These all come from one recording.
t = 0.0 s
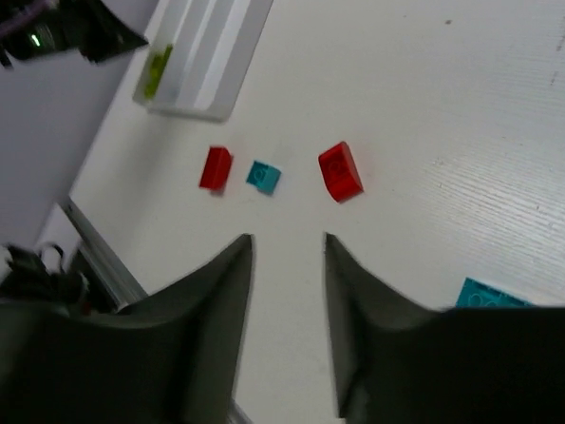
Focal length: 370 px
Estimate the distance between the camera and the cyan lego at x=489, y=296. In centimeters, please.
about 28.2 cm

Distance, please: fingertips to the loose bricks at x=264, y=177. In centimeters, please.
about 32.4 cm

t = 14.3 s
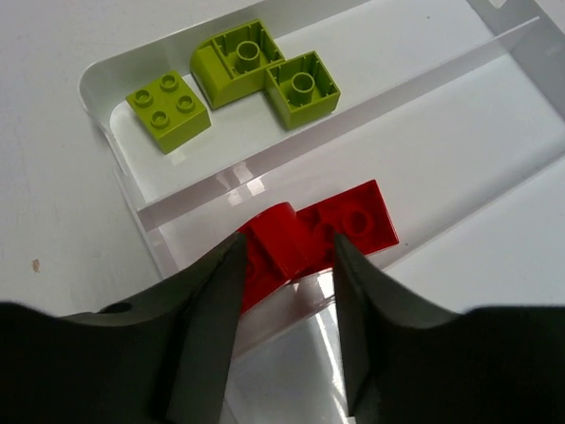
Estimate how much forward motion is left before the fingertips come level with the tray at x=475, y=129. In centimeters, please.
about 10.4 cm

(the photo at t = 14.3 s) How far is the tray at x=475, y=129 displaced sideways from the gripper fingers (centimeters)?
right: 11.5 cm

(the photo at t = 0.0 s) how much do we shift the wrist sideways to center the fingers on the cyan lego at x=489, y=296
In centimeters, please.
right: 14.8 cm

